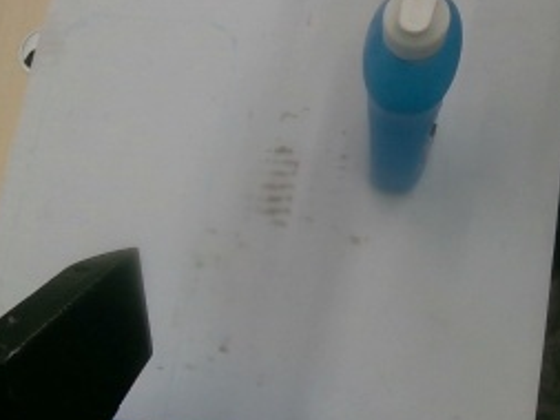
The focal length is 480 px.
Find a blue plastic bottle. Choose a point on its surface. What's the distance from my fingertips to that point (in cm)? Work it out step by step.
Where the fingertips would meet: pixel (360, 284), depth ≈ 11.4 cm
Blue plastic bottle: pixel (415, 32), depth ≈ 22.4 cm
Ahead = object depth - fingertip depth = 22.4 - 11.4 = 11.0 cm
Right of the fingertips ≈ 3.5 cm
Down from the fingertips ≈ -11.1 cm
Total distance = √(ahead² + right² + down²) = √(11.0² + 3.5² + (-11.1)²) = 16.0 cm
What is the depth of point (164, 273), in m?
0.425
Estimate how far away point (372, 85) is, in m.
0.263
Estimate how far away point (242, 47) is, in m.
0.451
